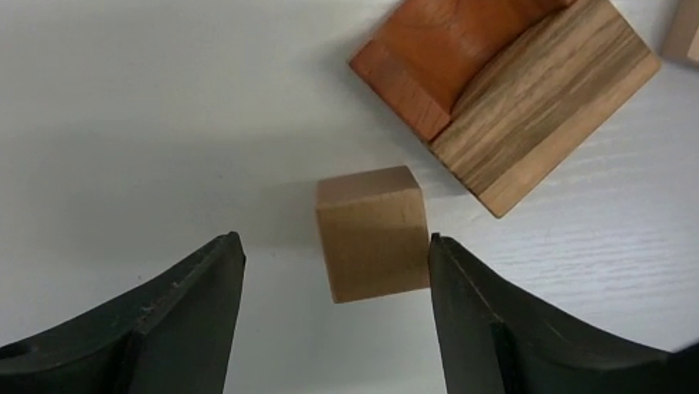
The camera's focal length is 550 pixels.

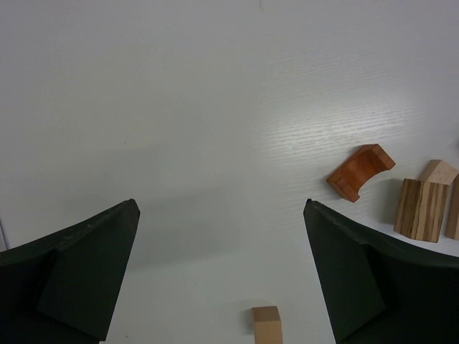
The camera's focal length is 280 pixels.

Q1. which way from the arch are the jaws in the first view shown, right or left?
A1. Left

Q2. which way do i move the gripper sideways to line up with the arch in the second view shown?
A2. Right

